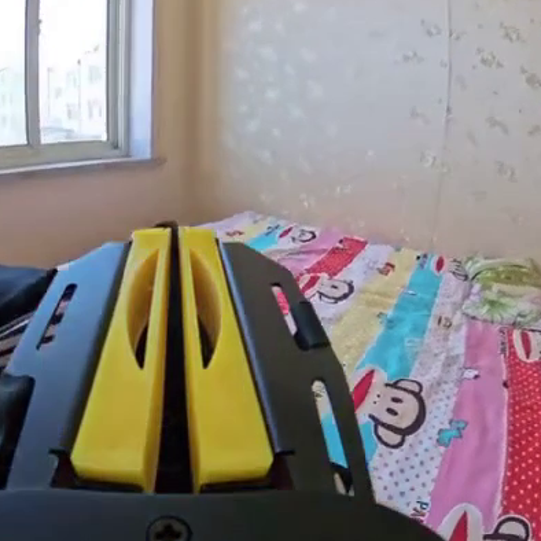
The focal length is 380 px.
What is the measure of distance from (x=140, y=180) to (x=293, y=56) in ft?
2.861

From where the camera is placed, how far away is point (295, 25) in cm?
143.7

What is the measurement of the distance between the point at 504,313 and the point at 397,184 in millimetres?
652

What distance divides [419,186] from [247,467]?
4.933ft

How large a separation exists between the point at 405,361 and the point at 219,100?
145.9cm

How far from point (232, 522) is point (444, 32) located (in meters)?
1.576

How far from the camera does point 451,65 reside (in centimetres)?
121.9

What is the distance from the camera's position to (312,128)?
155.0 centimetres

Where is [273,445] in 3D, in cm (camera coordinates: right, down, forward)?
(0.2, 3.1, 6.6)

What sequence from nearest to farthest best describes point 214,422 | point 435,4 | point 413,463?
1. point 214,422
2. point 413,463
3. point 435,4

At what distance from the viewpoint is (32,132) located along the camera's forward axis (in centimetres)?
131.0

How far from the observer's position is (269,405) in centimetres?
7.2

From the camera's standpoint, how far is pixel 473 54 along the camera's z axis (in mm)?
1167

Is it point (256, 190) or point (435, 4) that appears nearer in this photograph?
point (435, 4)

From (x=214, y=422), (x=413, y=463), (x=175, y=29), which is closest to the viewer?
(x=214, y=422)

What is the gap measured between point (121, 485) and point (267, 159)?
1.722 metres

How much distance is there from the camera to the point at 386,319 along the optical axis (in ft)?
3.124

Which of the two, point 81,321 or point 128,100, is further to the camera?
point 128,100

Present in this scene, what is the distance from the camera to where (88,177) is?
142.5 centimetres

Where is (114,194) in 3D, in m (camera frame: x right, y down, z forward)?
(-0.667, -0.331, 1.545)

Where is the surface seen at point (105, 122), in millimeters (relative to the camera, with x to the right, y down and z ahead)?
(-777, -719, 1649)

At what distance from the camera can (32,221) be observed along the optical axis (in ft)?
4.103

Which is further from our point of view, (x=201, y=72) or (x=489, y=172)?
(x=201, y=72)
